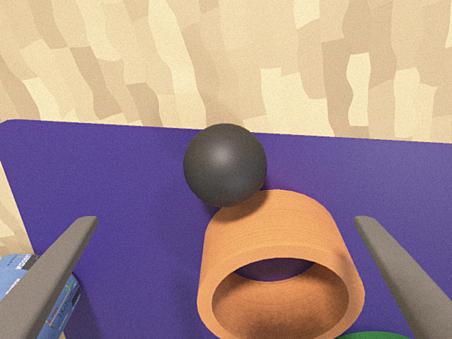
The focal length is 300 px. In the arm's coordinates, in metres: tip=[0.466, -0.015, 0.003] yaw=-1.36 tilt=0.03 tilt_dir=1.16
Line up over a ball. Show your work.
Ball: at (224, 165)
Spot straight below the gripper: (227, 171)
Offset right in the image ≈ -0.002 m
Offset up in the image ≈ 0.002 m
Image right, in the arm's axes = (cos(yaw), sin(yaw)) = (cos(-1.36), sin(-1.36)) = (0.209, -0.978)
Image up, in the arm's axes = (-sin(yaw), cos(yaw)) = (0.978, 0.209)
Move = offset right · image right + offset up · image up = -0.002 · (0.209, -0.978) + 0.002 · (0.978, 0.209) = (0.002, 0.002) m
Target = tip + move = (0.466, -0.015) + (0.002, 0.002) = (0.468, -0.013) m
Length of the move = √(0.002² + 0.002²) = 0.003 m
Lined up before moving (within 0.02 m)? 0.003 < 0.02, so yes
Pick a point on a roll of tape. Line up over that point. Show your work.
Roll of tape: at (284, 301)
Spot straight below the gripper: (227, 171)
Offset right in the image ≈ 0.040 m
Offset up in the image ≈ -0.119 m
Image right, in the arm's axes = (cos(yaw), sin(yaw)) = (cos(-1.36), sin(-1.36)) = (0.209, -0.978)
Image up, in the arm's axes = (-sin(yaw), cos(yaw)) = (0.978, 0.209)
Move = offset right · image right + offset up · image up = 0.040 · (0.209, -0.978) + (-0.119) · (0.978, 0.209) = (-0.108, -0.064) m
Target = tip + move = (0.466, -0.015) + (-0.108, -0.064) = (0.358, -0.079) m
Length of the move = √((-0.108)² + (-0.064)²) = 0.126 m
Lined up before moving (within 0.02 m)? 0.126 ≥ 0.02, so no
